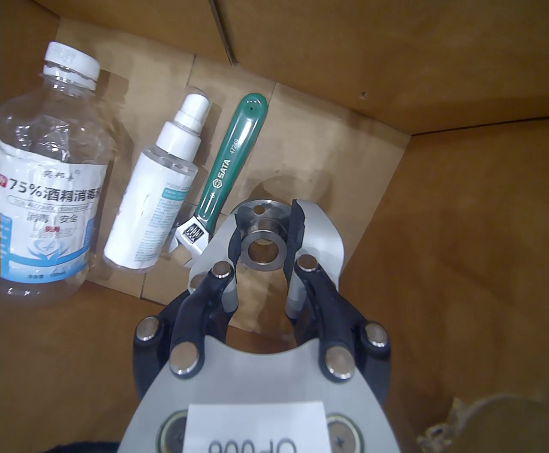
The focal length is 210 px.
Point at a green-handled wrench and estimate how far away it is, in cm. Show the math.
Location: (231, 159)
Opposite edges: (186, 248), (263, 95)
Apparent span = √((263 - 186)² + (248 - 95)²) = 171 px
True span ≈ 13.5 cm
Distance = focal length × true span / apparent span = 210 × 13.5 / 171 = 16.6 cm
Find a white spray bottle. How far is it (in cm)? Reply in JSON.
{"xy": [155, 198], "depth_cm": 13.6}
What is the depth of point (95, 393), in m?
0.118
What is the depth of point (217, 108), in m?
0.153
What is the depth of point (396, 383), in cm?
9.2
